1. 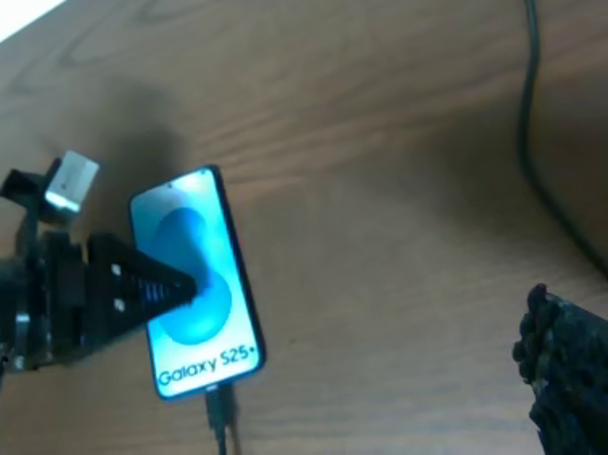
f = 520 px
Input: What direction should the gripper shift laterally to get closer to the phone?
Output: left
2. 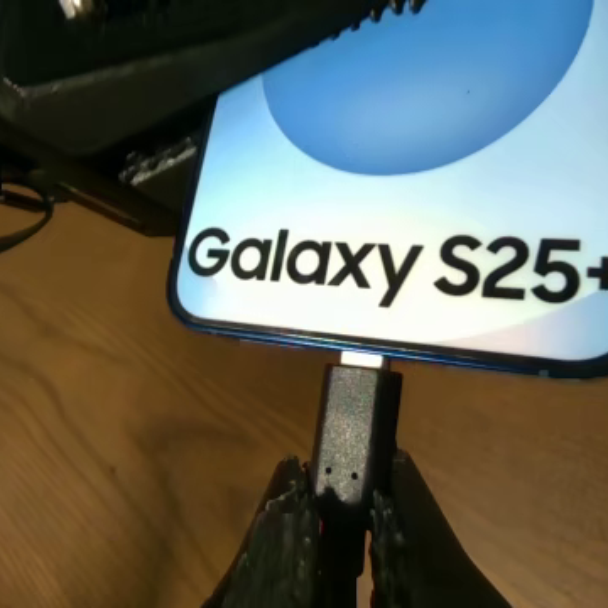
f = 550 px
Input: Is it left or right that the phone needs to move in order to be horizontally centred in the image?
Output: left
